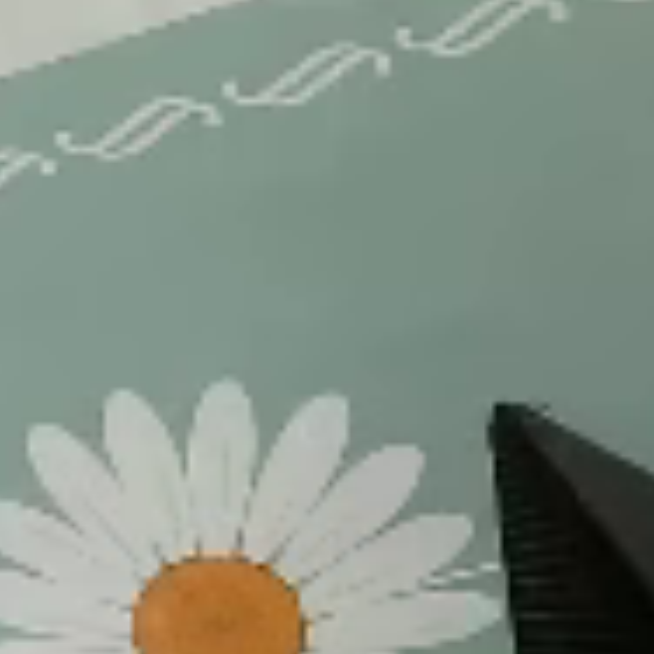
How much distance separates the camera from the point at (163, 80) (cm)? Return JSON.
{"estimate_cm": 32.5}
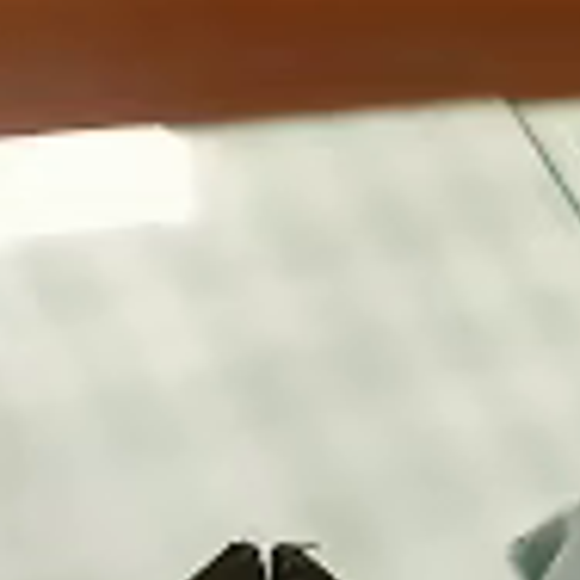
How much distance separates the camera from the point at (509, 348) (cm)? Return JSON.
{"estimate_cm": 84.9}
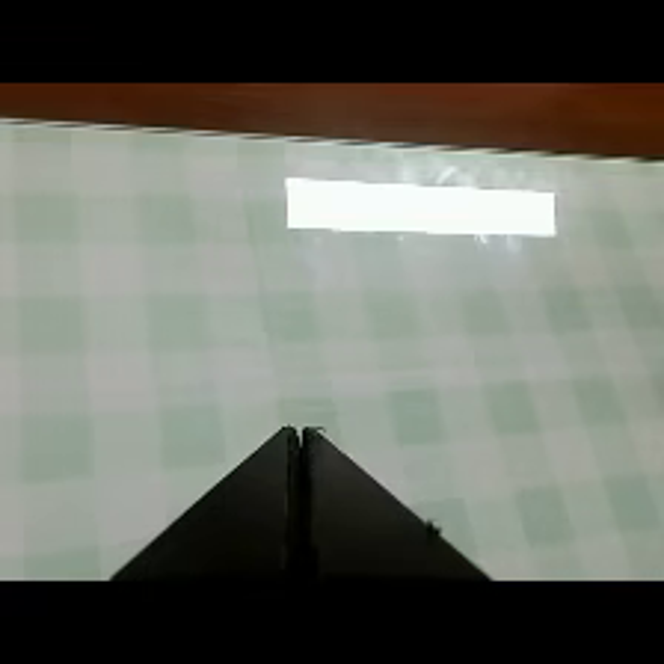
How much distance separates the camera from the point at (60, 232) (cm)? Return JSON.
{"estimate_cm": 45.8}
